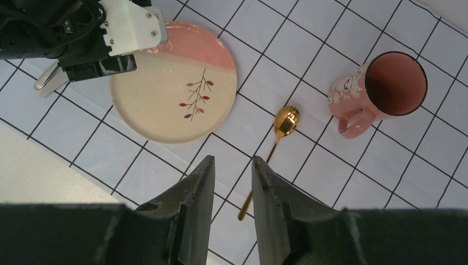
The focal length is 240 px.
**Question:** Estimate how far the plate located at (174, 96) sits to the left or right of the gripper tips. Measure in cm.
**Answer:** left 10.1 centimetres

**Question:** Is the pink mug left or right of the gripper, and by how much? Measure in cm.
**Answer:** right 23.2 centimetres

**Question:** Am I, at my fingertips, closer than 60 centimetres to the spoon? Write 1 for yes and 0 for no.
**Answer:** 1

**Question:** Going 43 centimetres along the direction the fingers point: short of the plate still? Write 1 for yes and 0 for no.
**Answer:** 0

